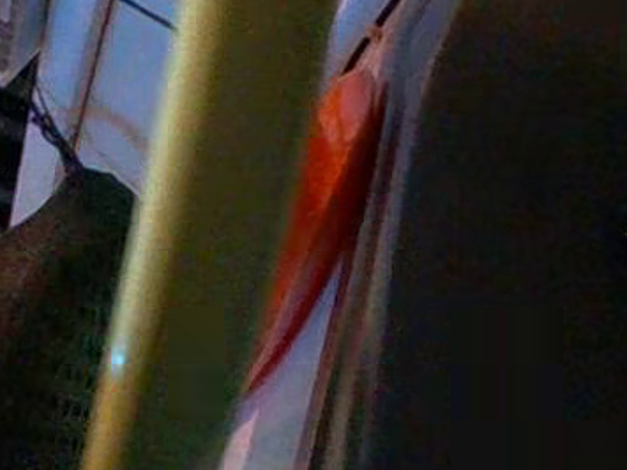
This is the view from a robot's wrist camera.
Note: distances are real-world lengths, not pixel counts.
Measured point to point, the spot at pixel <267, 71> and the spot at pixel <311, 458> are 0.192 meters apart.
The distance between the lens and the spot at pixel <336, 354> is 0.260 meters.
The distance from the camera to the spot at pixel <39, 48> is 0.575 meters.
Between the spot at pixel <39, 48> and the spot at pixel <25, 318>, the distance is 0.568 meters.
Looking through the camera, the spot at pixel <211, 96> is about 0.063 meters away.
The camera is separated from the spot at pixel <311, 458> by 0.235 meters.
